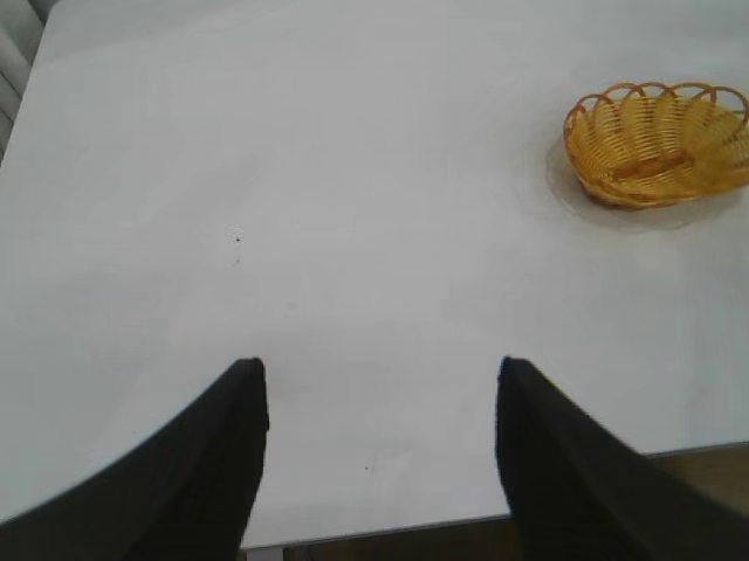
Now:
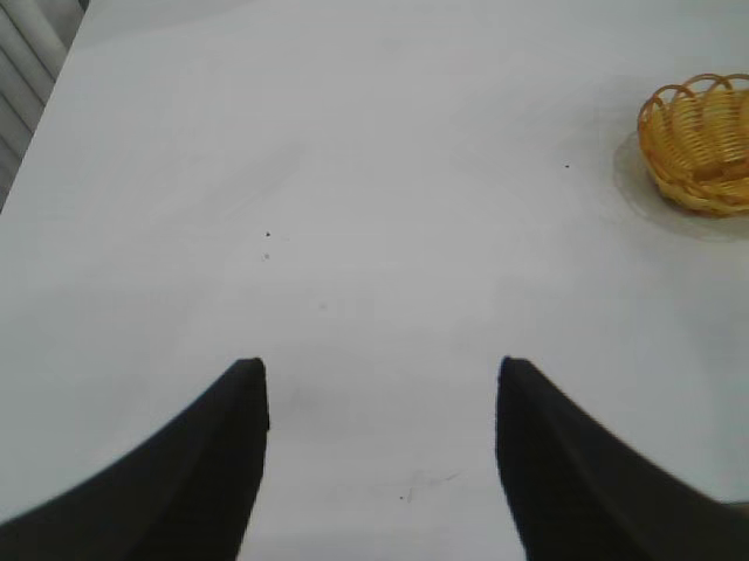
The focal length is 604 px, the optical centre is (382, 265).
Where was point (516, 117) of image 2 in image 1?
[459, 123]
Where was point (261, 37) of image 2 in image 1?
[220, 49]
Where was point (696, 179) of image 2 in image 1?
[616, 177]
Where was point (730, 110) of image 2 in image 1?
[645, 114]
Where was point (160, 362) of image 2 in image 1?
[145, 361]
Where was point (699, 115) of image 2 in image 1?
[618, 119]
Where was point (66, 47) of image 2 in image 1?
[28, 62]
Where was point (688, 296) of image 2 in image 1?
[609, 281]
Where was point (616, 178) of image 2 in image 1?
[547, 177]
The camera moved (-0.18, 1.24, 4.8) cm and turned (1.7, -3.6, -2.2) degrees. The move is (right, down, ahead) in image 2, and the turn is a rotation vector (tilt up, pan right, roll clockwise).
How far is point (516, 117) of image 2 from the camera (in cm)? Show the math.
In image 1: (459, 123)
Lens distortion: small
Corrected for the turn = (459, 123) rotated by (-1.7, 3.6, 2.2) degrees = (502, 144)
Disparity in y = 144 - 117 = 27 px
Pixels from centre = 144 - 265 = -121 px
Depth = (focal length · move down - pixels from centre · move ahead) / disparity = (604 · 1.24 - (-121) · 4.8) / 27 = (748.96 - (-580.8)) / 27 = 1329.76 / 27 = 49.3 cm
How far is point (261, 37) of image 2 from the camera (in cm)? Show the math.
In image 1: (220, 49)
Lens distortion: small
Corrected for the turn = (220, 49) rotated by (-1.7, 3.6, 2.2) degrees = (269, 67)
Disparity in y = 67 - 37 = 30 px
Pixels from centre = 67 - 265 = -198 px
Depth = (focal length · move down - pixels from centre · move ahead) / disparity = (604 · 1.24 - (-198) · 4.8) / 30 = (748.96 - (-950.4)) / 30 = 1699.36 / 30 = 56.6 cm
